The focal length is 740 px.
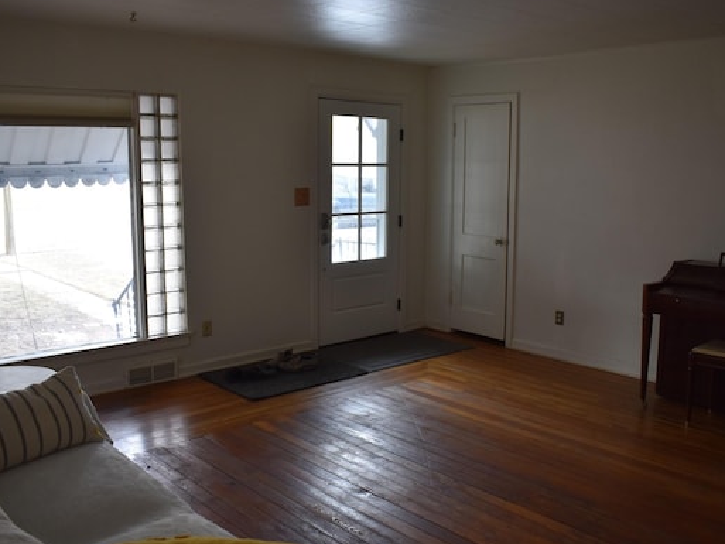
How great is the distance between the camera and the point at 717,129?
4.62 meters

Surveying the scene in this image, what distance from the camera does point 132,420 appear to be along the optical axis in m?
4.26

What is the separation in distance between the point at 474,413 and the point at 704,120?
2356 mm

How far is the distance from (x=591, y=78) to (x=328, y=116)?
193cm

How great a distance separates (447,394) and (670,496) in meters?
1.67

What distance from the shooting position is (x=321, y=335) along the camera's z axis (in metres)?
5.84

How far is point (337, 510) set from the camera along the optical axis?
317cm

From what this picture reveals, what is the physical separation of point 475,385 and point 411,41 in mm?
2316

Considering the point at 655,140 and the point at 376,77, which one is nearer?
the point at 655,140

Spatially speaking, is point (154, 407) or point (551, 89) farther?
point (551, 89)

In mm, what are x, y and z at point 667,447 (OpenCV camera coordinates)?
(1609, 923, 3902)

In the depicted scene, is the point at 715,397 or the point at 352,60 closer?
the point at 715,397

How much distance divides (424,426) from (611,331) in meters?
1.81

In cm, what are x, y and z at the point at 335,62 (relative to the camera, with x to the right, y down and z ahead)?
(-20, -158, 561)

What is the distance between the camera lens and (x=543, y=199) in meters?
5.58

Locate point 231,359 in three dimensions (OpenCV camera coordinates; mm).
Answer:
(-938, 625, 5318)

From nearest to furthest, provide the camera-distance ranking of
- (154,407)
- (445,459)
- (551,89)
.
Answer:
(445,459)
(154,407)
(551,89)

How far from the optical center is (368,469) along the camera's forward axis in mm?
3605

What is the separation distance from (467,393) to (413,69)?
2.83 m

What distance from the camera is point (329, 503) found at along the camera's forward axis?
324 cm

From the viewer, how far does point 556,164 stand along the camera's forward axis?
5.48 metres

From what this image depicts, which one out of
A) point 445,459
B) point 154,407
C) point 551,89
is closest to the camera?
point 445,459

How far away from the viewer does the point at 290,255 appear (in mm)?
5561
